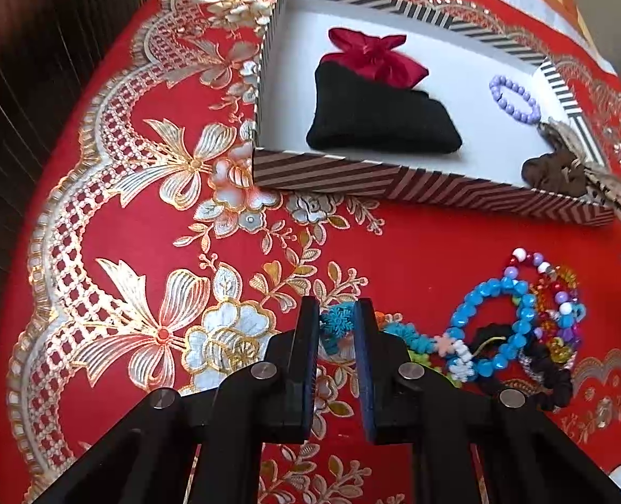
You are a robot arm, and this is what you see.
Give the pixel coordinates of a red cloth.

(419,232)

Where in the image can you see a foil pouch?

Foil pouch not found.

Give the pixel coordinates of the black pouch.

(381,120)

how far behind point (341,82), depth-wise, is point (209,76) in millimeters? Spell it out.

Thirty-seven millimetres.

